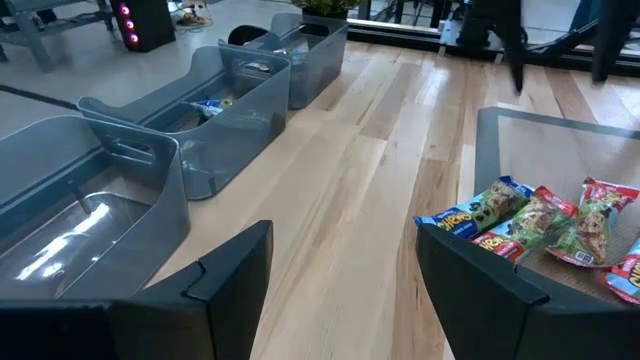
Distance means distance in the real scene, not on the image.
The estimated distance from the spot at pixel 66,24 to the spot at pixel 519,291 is 444.2 cm.
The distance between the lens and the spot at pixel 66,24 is 324.6 cm.
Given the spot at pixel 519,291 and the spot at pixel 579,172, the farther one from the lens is the spot at pixel 579,172.
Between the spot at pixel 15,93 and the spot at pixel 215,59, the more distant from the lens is the spot at pixel 15,93.
